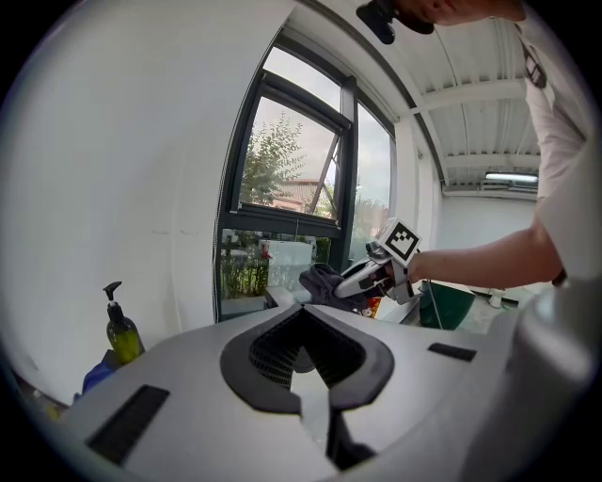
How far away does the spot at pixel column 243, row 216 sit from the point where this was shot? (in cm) 59.9
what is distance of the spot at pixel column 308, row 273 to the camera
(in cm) 27.2
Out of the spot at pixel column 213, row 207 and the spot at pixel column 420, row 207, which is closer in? spot at pixel column 213, row 207
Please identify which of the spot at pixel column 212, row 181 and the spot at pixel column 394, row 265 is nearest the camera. spot at pixel column 394, row 265
